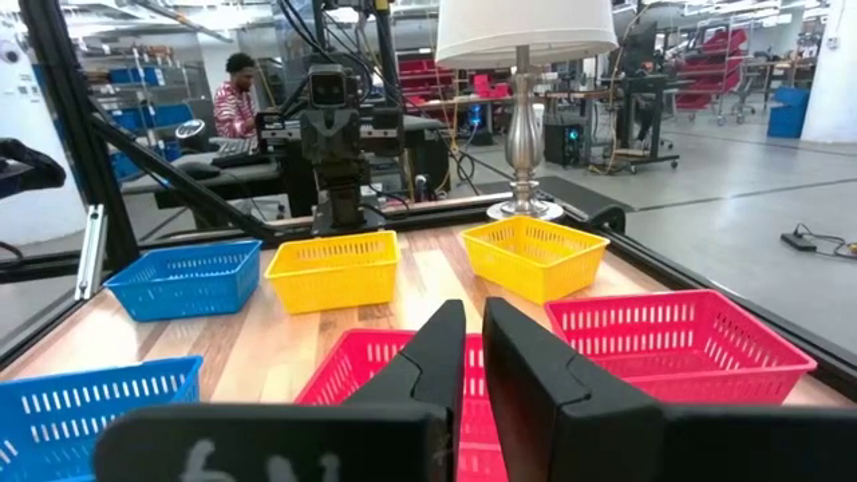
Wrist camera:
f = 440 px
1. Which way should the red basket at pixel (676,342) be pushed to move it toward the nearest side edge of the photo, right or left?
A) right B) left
A)
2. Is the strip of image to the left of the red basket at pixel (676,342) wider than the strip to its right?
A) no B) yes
B)
